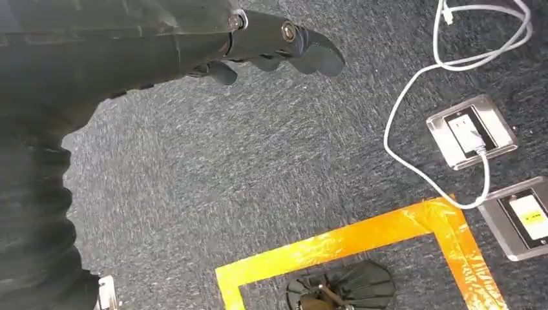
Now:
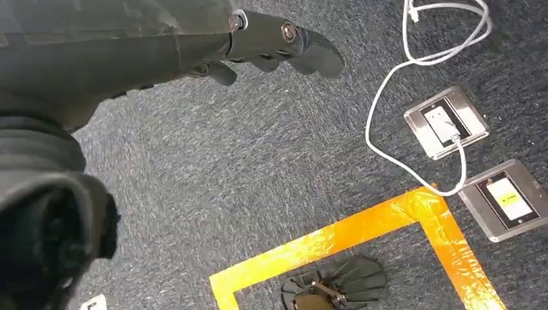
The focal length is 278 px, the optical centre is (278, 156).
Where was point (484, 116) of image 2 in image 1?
[513, 128]
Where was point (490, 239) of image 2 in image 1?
[509, 257]
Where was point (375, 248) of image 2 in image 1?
[385, 256]
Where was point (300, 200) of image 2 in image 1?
[311, 200]
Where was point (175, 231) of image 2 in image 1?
[184, 221]
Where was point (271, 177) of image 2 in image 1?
[283, 174]
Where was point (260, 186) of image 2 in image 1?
[272, 183]
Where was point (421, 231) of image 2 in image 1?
[434, 242]
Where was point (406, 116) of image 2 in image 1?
[428, 122]
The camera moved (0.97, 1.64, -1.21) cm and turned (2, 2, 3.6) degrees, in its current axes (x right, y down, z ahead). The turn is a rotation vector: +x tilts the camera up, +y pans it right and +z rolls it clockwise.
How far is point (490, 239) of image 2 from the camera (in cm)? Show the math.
Same point in image 1: (509, 257)
Lens distortion: small
Without the rotation = (509, 257) rotated by (-2, -2, -3.6) degrees = (502, 251)
Shift in x = 502 - 490 = 12 px
Pixels from centre = 502 - 278 = 224 px
Depth = (focal length × move right - pixels from centre × move ahead) / shift = (278 × 0.97 - 224 × (-1.21)) / 12 = (269.66 - (-271.04)) / 12 = 540.7 / 12 = 45.1 cm
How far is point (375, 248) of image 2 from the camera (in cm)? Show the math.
Same point in image 1: (385, 256)
Lens distortion: small
Without the rotation = (385, 256) rotated by (-2, -2, -3.6) degrees = (382, 259)
Shift in y = 259 - 248 = 11 px
Pixels from centre = 259 - 156 = 103 px
Depth = (focal length × move down - pixels from centre × move ahead) / shift = (278 × 1.64 - 103 × (-1.21)) / 11 = (455.92 - (-124.63)) / 11 = 580.55 / 11 = 52.8 cm
